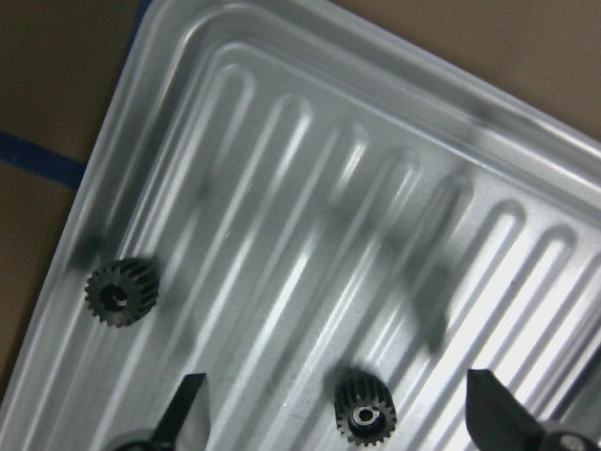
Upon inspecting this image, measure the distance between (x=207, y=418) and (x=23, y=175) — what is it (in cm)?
10.4

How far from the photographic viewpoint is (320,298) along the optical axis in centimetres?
15.5

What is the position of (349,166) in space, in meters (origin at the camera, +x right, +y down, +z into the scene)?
(0.016, -0.020, 0.145)

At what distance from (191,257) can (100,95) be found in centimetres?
6.2

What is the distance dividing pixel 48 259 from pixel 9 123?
0.048 m

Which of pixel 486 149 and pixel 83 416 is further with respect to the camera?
pixel 83 416

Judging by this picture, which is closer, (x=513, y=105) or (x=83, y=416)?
(x=513, y=105)

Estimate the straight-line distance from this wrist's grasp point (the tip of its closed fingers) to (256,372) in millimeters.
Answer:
29

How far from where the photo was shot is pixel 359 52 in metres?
0.135

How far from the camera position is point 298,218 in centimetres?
14.9

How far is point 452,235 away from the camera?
149mm

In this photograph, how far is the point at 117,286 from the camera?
143 mm

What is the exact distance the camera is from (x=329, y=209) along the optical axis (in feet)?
0.487

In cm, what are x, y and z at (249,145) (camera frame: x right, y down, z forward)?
(-1.8, -2.7, 14.4)

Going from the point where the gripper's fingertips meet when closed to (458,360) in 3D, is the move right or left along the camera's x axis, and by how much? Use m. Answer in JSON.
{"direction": "right", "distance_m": 0.045}

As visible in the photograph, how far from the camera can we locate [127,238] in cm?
15.2

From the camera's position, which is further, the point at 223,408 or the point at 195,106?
the point at 223,408

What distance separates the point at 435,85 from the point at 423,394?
11.0 cm

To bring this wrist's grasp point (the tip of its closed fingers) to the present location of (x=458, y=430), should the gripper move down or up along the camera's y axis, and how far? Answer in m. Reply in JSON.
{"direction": "down", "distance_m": 0.020}

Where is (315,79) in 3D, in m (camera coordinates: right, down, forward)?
(0.004, -0.047, 0.139)

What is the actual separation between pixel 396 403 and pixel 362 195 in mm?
80

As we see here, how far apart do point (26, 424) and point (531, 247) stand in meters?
0.198

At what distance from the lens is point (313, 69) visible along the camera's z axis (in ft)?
0.455

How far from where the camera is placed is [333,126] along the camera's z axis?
0.142 m

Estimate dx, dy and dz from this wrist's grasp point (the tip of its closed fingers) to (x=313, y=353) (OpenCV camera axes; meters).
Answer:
(-0.008, -0.011, 0.000)
